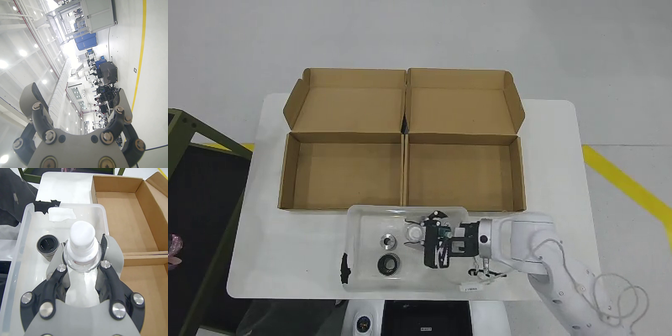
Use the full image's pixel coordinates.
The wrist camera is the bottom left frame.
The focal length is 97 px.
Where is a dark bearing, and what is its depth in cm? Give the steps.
Pixel: (47, 244)
Opposite edges: (42, 254), (52, 235)
Size in pixels = √((52 - 42)² + (254 - 235)²) = 21 px
Physical size ≈ 5.2 cm
Depth = focal length · physical size / size in pixels = 97 · 5.2 / 21 = 24.0 cm
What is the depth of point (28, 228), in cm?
23.6
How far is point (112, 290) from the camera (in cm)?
6.8
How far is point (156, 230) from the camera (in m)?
0.326
